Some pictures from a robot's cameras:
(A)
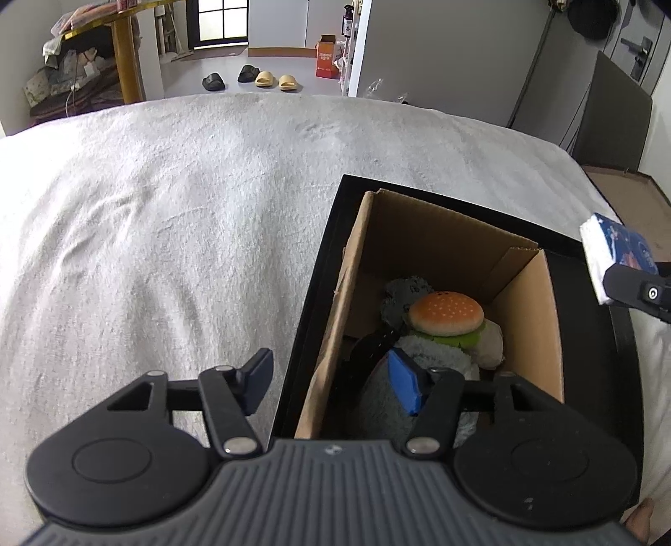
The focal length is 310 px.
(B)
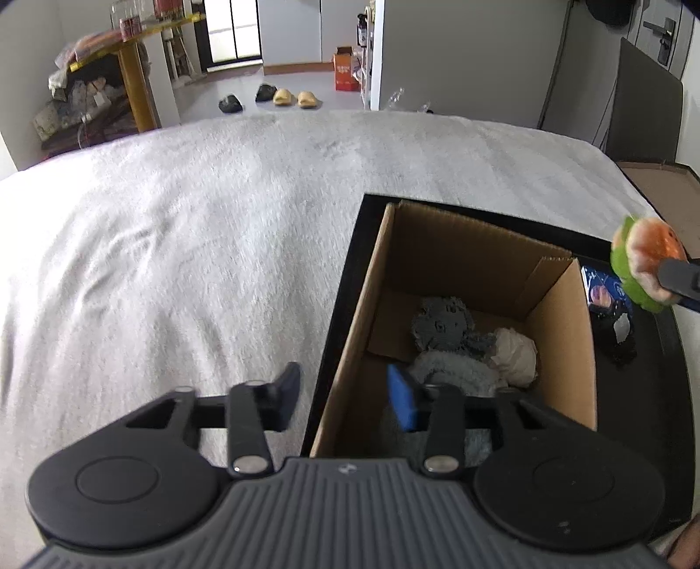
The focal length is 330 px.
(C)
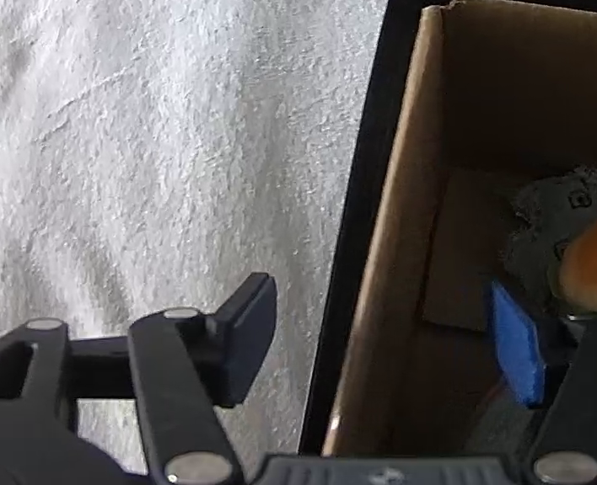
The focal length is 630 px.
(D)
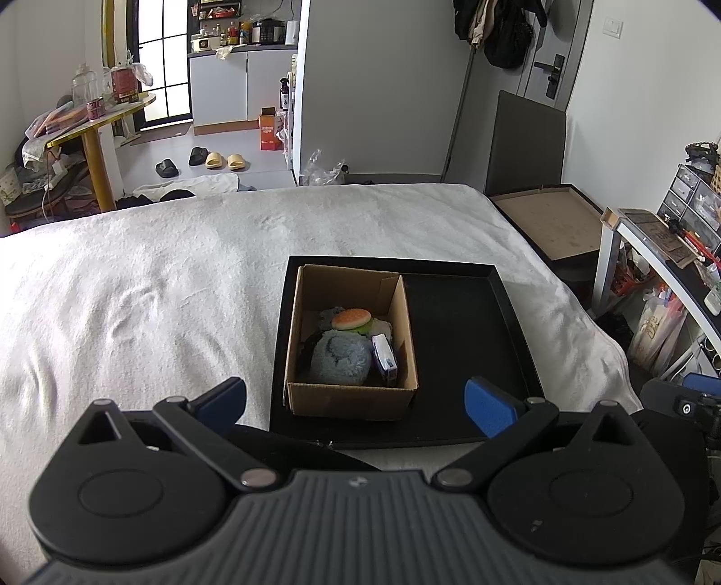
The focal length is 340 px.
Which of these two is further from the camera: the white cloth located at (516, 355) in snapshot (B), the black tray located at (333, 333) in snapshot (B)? the black tray
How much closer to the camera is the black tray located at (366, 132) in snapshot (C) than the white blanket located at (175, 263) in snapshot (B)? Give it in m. 0.083 m
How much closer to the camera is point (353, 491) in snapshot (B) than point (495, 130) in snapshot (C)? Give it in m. 0.166 m
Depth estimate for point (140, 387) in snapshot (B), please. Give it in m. 0.236 m
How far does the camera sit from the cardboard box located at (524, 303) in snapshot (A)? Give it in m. 0.211 m
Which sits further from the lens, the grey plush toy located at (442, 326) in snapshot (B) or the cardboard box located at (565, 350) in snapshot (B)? the grey plush toy
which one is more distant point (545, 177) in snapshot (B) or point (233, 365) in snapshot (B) point (545, 177) in snapshot (B)
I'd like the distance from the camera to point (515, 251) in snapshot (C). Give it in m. 0.211 m
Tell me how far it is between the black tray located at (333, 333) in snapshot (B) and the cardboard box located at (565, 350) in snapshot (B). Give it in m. 0.172 m
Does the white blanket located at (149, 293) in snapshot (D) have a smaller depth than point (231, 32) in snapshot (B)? yes
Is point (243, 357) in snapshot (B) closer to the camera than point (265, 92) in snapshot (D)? yes
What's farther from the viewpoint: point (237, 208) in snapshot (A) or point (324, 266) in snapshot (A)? point (237, 208) in snapshot (A)
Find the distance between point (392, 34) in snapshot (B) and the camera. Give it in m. 1.068 m
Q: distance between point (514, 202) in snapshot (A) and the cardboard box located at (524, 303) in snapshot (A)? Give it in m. 0.279 m
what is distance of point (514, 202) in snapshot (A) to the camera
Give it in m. 0.414 m
